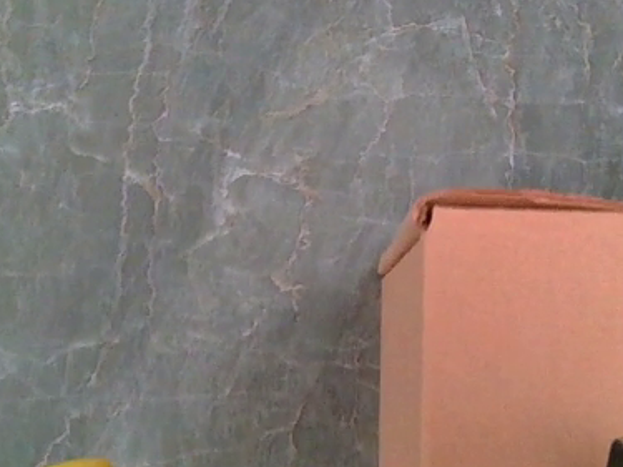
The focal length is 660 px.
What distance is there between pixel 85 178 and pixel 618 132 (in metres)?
0.174

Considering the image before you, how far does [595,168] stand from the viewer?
0.208 m

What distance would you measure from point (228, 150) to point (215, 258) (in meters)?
0.035

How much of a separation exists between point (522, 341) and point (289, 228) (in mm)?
116

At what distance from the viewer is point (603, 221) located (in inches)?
4.06

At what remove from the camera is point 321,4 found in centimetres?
21.8

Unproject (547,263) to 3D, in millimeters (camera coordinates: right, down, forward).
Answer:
(38, 5, 102)

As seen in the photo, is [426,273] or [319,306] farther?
[319,306]

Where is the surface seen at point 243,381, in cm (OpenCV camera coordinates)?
(-2.1, 4.5, 20.1)

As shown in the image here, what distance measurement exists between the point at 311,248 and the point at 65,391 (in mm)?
86

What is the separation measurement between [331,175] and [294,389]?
0.068m

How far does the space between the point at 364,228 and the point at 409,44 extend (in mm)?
64

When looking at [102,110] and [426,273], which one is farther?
[102,110]

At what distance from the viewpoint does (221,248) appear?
0.679ft

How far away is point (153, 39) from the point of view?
0.713 ft

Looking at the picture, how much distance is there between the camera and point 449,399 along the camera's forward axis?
10.0cm

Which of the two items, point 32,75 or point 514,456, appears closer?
point 514,456

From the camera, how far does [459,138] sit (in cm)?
21.0

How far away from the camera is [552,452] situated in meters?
0.098

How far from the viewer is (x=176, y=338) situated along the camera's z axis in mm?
203

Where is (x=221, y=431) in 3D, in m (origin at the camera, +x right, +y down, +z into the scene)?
(-0.027, 0.060, 0.199)
